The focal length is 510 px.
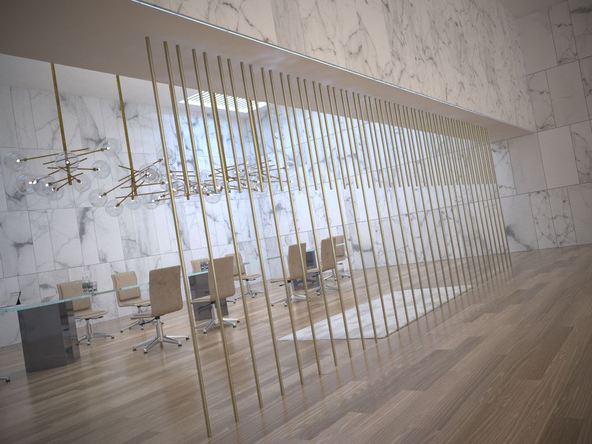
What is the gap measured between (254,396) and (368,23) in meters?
3.64

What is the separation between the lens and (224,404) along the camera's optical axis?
365 centimetres

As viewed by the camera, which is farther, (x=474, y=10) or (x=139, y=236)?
(x=139, y=236)

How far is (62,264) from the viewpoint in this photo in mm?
10509

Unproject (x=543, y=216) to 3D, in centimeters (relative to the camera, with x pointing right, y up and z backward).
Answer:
(534, 12, -1104)

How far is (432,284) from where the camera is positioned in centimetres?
831

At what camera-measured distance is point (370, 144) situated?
13367mm

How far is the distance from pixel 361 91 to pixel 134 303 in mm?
5511

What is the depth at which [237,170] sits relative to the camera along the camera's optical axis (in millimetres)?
3607

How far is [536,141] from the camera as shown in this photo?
11021mm

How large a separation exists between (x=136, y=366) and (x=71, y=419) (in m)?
1.66

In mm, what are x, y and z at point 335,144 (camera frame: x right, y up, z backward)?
(1080, 2120, -13979)

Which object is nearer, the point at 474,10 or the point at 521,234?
the point at 474,10

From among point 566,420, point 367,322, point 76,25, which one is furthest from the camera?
point 367,322

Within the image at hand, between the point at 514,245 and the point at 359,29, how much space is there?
8.18m

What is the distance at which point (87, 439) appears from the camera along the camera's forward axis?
11.1 feet

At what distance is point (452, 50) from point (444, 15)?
480 mm

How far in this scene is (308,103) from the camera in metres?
4.48

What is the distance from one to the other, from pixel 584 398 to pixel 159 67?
3.45 m

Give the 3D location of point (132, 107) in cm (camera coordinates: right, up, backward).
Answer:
(-399, 278, -1248)

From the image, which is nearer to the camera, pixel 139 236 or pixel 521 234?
pixel 521 234

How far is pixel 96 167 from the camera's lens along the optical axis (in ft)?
24.9

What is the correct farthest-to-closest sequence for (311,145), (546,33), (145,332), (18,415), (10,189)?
(311,145), (546,33), (10,189), (145,332), (18,415)
